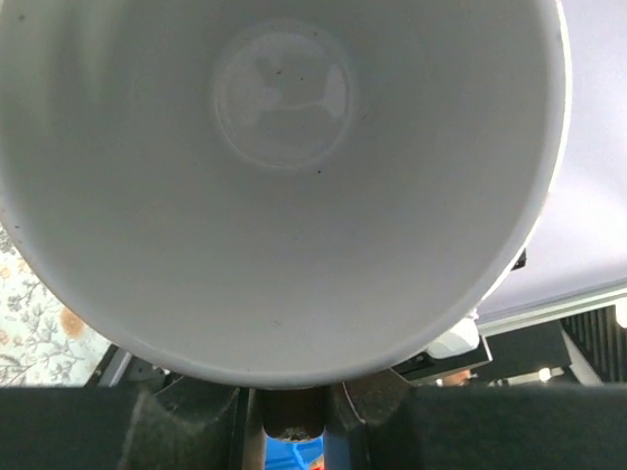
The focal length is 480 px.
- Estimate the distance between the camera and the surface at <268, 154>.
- Estimated at 0.107 m.
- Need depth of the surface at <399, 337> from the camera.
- 0.077 m from the camera.
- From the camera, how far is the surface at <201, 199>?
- It's roughly 0.095 m from the lens.
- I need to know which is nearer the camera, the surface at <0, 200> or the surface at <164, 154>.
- The surface at <0, 200> is the nearer one.
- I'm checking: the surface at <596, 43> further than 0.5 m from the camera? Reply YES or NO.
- YES.
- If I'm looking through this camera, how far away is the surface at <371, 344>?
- 0.078 m.
